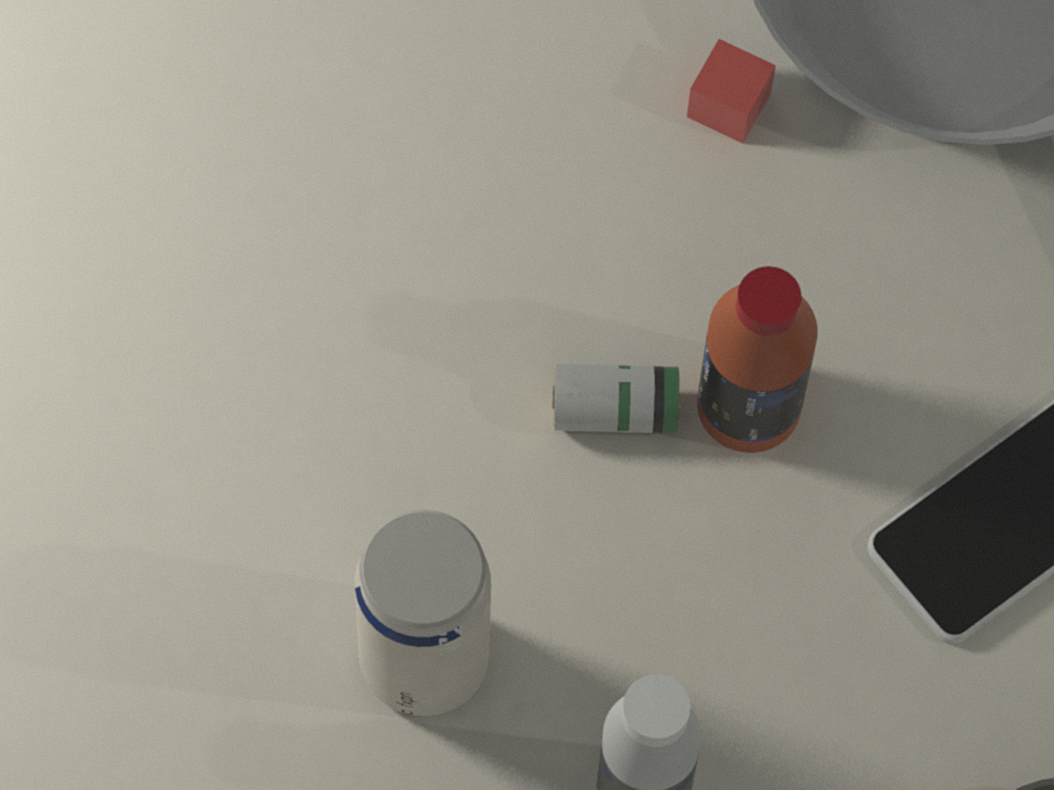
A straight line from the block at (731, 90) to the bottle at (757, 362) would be 0.6 feet long.
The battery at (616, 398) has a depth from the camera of 6.3 feet.
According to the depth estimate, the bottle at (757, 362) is 6.1 feet from the camera.
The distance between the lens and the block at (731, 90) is 6.5 feet.
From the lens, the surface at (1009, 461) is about 6.4 feet away.
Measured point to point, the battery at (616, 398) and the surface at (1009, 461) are 0.6 feet apart.
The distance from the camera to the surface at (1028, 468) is 6.4 feet.
